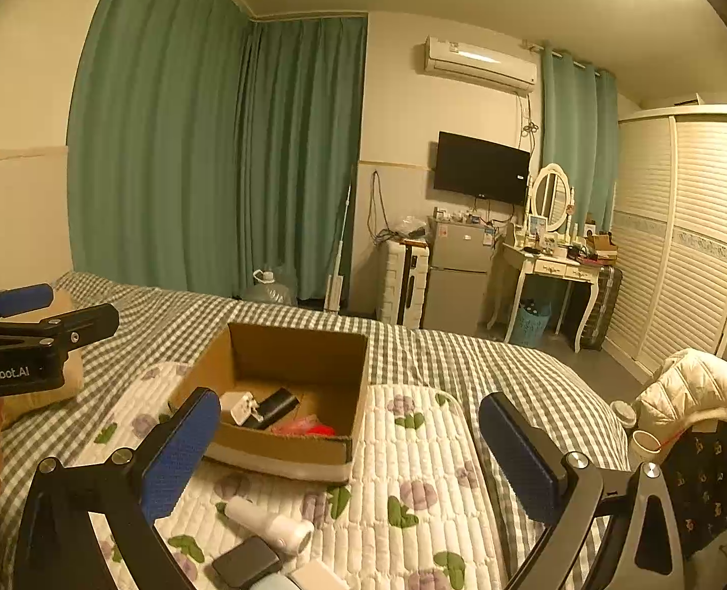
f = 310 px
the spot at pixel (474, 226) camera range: 1.88 m
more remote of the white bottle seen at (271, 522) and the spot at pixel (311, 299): the spot at pixel (311, 299)
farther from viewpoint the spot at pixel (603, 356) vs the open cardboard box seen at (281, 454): the spot at pixel (603, 356)
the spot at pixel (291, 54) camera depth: 1.88 m
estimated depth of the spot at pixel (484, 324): 2.33 m
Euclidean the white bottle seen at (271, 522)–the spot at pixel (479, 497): 0.24 m
